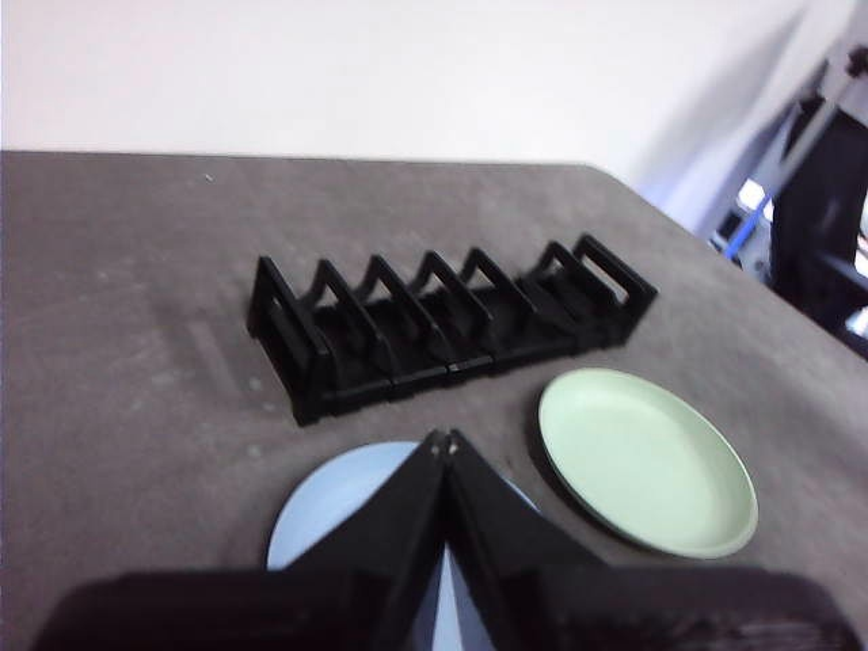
- For alignment with the black rack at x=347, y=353, is a left correction of the hand required? (Y/N)
- Y.
- The black rack: still ahead of the fingertips after they advance 19 cm in the direction they face? (Y/N)
- Y.
